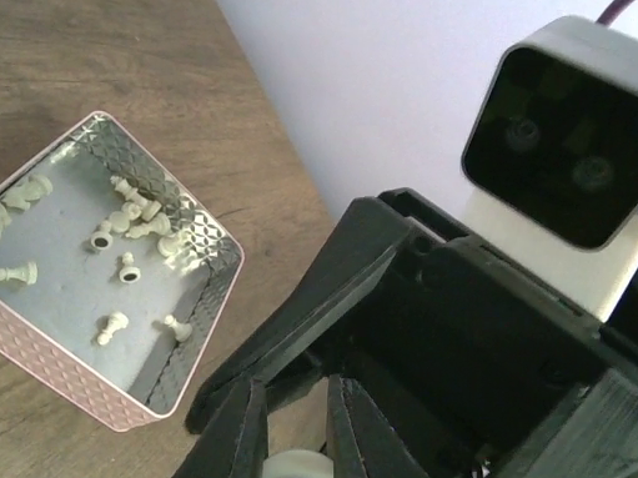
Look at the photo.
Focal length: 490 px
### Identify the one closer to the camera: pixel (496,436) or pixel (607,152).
Pixel (607,152)

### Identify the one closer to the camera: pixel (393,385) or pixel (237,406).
Pixel (237,406)

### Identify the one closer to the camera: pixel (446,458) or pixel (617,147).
Pixel (617,147)

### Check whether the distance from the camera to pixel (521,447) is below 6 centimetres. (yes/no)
No

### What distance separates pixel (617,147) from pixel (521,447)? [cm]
6.7 centimetres

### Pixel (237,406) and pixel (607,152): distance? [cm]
9.6 centimetres

